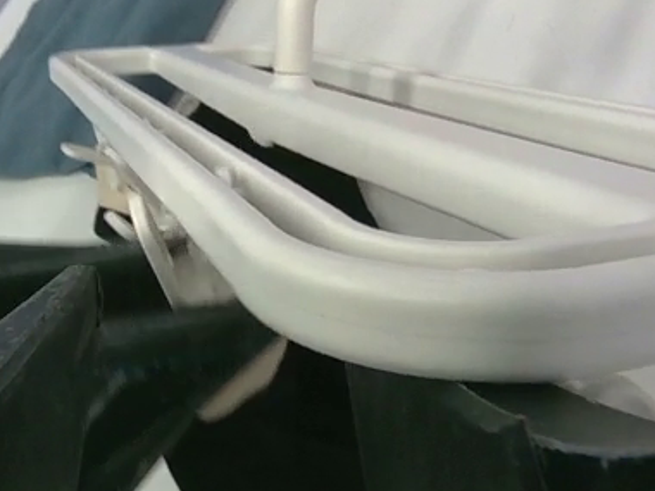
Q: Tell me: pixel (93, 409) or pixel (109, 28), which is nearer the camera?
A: The nearer one is pixel (93, 409).
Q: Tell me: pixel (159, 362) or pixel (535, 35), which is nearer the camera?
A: The nearer one is pixel (159, 362).
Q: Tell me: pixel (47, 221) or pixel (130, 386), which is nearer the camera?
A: The nearer one is pixel (130, 386).
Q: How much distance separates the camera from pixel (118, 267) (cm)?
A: The camera is 16.9 cm from pixel (118, 267).
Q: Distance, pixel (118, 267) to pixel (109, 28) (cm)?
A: Around 34.1 cm.
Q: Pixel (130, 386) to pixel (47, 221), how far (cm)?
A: It's about 32.1 cm.
